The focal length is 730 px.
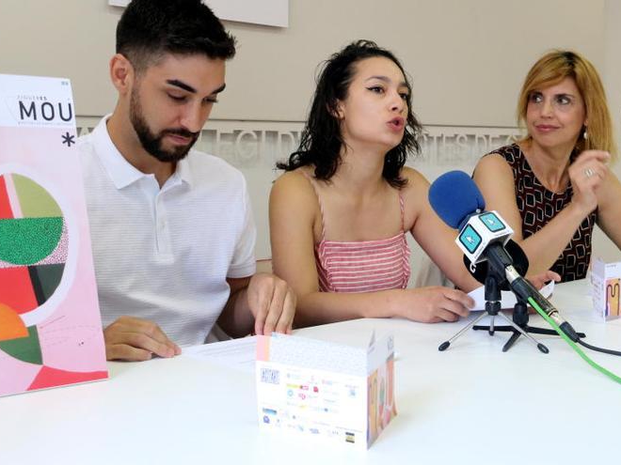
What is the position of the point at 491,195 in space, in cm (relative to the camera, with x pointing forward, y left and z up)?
(207, -52, 11)

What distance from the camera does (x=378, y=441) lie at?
2.63 ft

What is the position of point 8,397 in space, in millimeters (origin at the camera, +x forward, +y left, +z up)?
(942, 384, -211)

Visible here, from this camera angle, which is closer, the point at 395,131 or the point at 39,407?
the point at 39,407

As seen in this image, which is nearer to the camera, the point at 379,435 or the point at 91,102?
the point at 379,435

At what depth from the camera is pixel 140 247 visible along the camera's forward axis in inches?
59.2

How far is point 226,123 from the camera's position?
8.41 feet

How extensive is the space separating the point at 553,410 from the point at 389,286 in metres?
1.00

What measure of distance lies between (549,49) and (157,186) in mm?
2628

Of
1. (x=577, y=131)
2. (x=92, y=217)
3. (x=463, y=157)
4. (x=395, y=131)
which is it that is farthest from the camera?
(x=463, y=157)

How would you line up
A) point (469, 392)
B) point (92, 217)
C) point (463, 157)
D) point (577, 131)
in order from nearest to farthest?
1. point (469, 392)
2. point (92, 217)
3. point (577, 131)
4. point (463, 157)

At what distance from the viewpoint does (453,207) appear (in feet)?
3.71

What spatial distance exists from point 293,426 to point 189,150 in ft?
2.95

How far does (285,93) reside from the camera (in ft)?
8.86

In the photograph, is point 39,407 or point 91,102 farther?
point 91,102

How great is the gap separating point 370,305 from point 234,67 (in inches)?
54.1

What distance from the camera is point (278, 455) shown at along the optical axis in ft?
2.52

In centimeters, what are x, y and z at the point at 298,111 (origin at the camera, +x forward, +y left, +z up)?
(275, 4, 46)

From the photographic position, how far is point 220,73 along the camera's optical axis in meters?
1.52

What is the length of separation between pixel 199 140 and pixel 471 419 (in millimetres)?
1798

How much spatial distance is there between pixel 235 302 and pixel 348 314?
0.27m

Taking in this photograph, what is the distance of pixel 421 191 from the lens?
2.02m

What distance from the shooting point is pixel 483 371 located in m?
1.06
